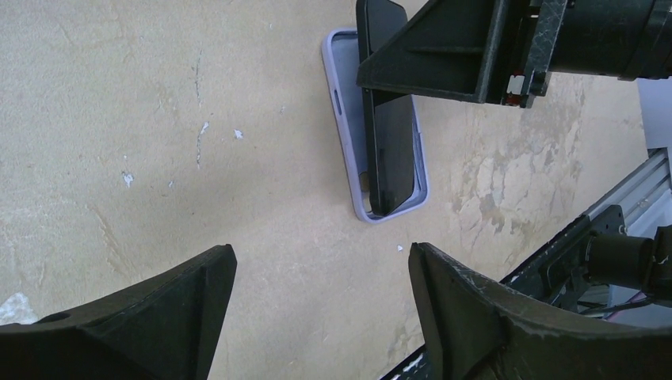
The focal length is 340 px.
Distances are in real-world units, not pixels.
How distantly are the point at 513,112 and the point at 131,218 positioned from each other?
1.237ft

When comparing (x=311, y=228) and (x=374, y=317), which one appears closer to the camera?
(x=311, y=228)

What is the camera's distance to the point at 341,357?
0.891 ft

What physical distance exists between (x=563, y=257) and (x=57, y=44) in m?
0.51

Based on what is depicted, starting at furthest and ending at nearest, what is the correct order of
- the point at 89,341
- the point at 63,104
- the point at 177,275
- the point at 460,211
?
1. the point at 460,211
2. the point at 63,104
3. the point at 177,275
4. the point at 89,341

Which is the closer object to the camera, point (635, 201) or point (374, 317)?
point (374, 317)

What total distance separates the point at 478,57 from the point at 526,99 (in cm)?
3.5

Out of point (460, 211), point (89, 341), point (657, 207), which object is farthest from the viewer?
point (657, 207)

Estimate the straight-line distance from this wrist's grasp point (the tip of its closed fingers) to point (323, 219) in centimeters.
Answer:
11.3

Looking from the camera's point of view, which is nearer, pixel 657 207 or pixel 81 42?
pixel 81 42

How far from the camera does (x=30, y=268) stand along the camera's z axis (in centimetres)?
17.6

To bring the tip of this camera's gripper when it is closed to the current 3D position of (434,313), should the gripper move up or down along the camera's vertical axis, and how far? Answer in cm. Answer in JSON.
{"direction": "down", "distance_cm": 1.9}

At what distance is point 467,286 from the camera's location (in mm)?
94

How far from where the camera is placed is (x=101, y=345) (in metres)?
0.07

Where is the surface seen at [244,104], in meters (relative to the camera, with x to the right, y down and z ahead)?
(-0.065, -0.060, 0.230)

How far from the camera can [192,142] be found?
21.4cm

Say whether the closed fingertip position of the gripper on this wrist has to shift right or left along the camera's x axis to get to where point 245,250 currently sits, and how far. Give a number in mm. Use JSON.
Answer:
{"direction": "left", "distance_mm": 58}

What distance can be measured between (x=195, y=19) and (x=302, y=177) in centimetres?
12.4

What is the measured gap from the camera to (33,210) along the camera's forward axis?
177 mm

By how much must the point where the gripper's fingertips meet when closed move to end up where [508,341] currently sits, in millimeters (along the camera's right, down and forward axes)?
(42, 5, -80)

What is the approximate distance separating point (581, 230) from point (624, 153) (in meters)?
0.17

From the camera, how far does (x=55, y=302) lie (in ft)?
0.60

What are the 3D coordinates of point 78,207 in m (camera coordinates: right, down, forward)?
(-0.145, 0.008, 0.186)

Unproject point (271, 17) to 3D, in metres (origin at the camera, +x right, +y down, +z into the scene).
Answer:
(-0.049, -0.124, 0.238)

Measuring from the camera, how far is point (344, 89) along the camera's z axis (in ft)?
0.86

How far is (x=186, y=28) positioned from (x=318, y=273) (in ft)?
0.62

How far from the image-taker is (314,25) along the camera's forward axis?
10.05 inches
